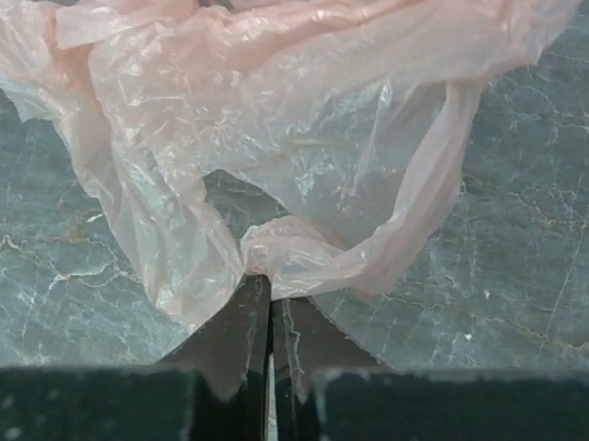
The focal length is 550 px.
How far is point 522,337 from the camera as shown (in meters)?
0.277

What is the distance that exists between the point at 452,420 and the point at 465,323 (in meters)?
0.266

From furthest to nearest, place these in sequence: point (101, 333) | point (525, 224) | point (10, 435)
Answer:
point (101, 333) → point (525, 224) → point (10, 435)

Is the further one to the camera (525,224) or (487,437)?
(525,224)

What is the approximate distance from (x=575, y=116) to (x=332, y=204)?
21.5 centimetres

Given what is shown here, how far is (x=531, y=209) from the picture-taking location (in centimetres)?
29.2

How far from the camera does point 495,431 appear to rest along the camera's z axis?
1.25 inches

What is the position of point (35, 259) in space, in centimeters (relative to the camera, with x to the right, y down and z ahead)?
(-16.1, 2.4, 33.2)

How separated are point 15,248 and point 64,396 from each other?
1.130 feet

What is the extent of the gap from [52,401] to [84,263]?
31.5cm

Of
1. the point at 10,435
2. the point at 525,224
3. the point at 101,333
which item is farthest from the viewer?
the point at 101,333

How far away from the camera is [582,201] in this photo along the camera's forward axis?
288 mm

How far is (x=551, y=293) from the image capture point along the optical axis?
0.280 metres

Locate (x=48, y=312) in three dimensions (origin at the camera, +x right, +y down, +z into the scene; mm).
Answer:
(-148, 55, 322)

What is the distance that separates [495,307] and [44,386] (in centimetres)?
27.8

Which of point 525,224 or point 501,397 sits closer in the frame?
point 501,397

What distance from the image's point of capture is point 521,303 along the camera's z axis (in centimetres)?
28.1

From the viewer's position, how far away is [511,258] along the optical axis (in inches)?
11.30

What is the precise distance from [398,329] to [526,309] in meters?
0.065

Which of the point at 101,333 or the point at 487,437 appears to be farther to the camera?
the point at 101,333

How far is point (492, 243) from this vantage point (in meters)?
0.291

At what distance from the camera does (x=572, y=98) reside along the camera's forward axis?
0.303m

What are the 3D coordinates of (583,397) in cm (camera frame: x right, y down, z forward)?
(1.7, 1.1, 3.3)
